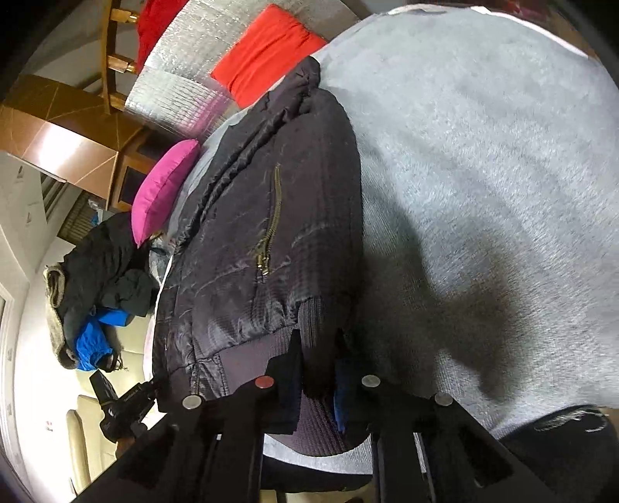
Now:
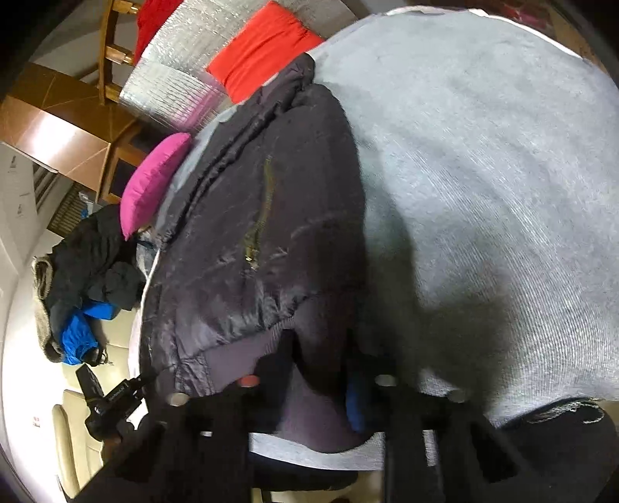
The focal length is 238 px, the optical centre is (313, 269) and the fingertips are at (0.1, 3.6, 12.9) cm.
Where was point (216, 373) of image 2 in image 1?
[230, 373]
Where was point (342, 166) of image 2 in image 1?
[348, 175]
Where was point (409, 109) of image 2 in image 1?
[416, 115]
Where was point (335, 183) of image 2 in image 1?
[340, 193]
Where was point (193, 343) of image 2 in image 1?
[209, 344]
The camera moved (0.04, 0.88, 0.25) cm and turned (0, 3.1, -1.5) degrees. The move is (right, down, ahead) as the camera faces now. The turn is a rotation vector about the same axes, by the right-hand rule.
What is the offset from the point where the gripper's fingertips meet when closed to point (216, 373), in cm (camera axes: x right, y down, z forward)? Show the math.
Match in image 1: (230, 373)
Lens distortion: too large to triangulate
Depth: about 17.0 cm
Right of the camera: about -8.0 cm
Down from the camera: about 8.5 cm
From the fingertips = (right, down, depth) - fingertips = (-8.0, 8.5, 17.0) - (0.1, 3.6, 12.9) = (-8.1, 4.9, 4.1) cm
Between the fingers? no
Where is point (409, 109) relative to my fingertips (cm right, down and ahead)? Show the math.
Match in image 1: (416, 115)
Lens distortion: too large to triangulate
Depth: about 14.1 cm
Right of the camera: about 7.3 cm
Down from the camera: about -12.2 cm
From the fingertips = (right, down, depth) - fingertips = (7.3, -12.2, 14.1) - (0.1, 3.6, 12.9) = (7.2, -15.8, 1.2) cm
Between the fingers? no
